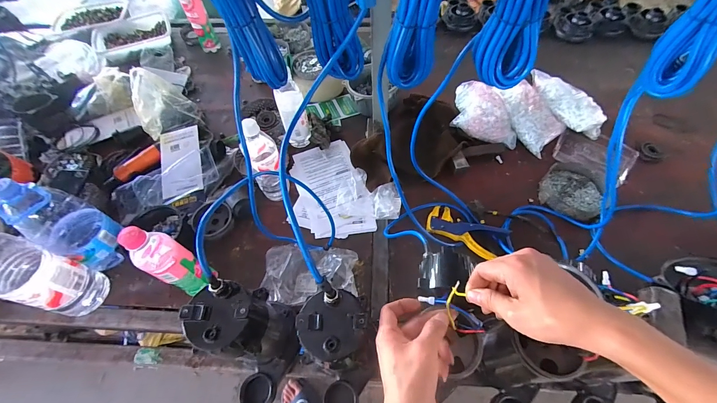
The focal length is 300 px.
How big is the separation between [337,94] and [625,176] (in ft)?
2.576

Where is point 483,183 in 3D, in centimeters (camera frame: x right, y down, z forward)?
(32.1, -4.6, 78.3)

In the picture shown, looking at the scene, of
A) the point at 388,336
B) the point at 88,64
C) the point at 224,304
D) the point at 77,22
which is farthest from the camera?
the point at 77,22

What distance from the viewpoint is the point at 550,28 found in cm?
112.6

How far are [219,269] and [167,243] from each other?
173mm

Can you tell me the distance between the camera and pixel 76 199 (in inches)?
23.03

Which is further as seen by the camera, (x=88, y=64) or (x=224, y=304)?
(x=88, y=64)

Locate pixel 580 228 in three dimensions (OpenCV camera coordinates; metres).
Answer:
(0.487, 0.060, 0.667)

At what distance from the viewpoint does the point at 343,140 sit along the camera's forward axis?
2.737ft

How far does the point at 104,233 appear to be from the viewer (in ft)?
2.025

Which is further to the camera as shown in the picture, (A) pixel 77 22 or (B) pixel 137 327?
(A) pixel 77 22

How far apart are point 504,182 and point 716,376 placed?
0.589 metres

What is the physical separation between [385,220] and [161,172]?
22.79 inches

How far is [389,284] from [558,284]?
1.238 ft

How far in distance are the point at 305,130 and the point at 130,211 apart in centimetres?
48.3

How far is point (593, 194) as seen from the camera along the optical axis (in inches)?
28.22

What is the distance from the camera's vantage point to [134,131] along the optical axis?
83.7cm

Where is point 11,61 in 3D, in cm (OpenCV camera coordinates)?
(-125.2, -50.5, 109.7)

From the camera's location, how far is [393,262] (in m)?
0.649

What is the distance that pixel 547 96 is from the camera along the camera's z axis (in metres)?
0.833

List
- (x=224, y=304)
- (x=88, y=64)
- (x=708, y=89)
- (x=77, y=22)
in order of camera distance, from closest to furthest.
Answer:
(x=224, y=304), (x=708, y=89), (x=88, y=64), (x=77, y=22)

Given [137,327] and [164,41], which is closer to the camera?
[137,327]

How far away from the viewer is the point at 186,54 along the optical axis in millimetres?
1138
